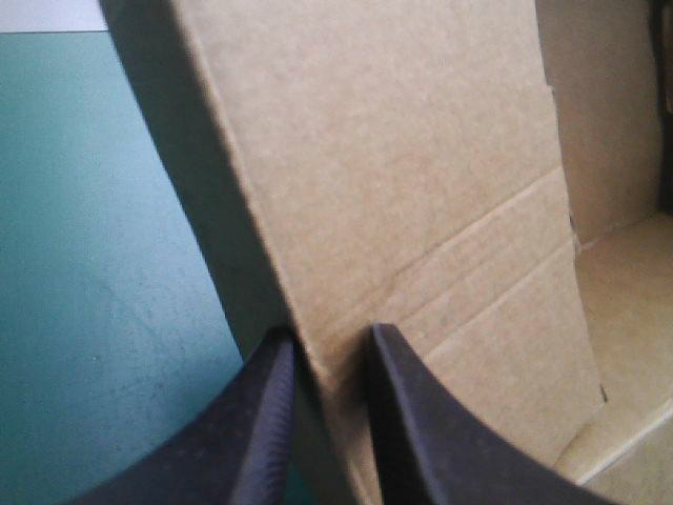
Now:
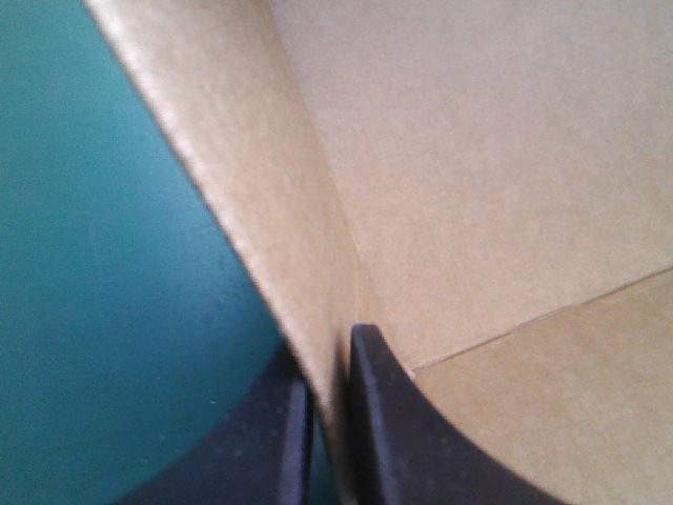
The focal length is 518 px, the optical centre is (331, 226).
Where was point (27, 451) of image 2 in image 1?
out of view
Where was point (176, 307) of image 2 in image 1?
[89, 461]
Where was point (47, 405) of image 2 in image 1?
out of view
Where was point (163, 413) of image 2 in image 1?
out of view
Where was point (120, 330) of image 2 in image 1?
[33, 488]
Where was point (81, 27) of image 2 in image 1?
[20, 219]
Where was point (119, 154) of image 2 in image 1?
[45, 322]
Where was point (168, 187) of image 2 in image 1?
[88, 349]
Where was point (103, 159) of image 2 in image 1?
[29, 327]
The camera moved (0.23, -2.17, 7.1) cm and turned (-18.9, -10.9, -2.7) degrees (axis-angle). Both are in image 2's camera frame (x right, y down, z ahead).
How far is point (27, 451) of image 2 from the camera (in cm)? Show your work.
Match in image 1: out of view, so can't triangulate
Depth ~ 25.2 cm
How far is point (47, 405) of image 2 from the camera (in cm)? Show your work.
Match in image 1: out of view, so can't triangulate
Depth ~ 25.7 cm
